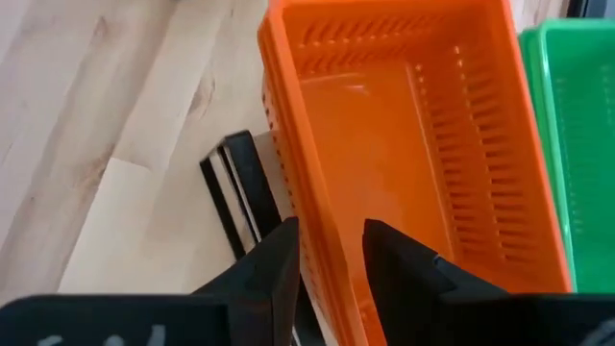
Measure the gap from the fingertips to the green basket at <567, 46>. roughly 176 mm
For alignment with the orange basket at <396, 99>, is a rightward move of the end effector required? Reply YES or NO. YES
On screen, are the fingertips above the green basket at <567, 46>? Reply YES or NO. NO
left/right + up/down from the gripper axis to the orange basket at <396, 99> 44 mm right, then 33 mm up
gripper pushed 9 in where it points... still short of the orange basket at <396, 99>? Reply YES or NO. NO
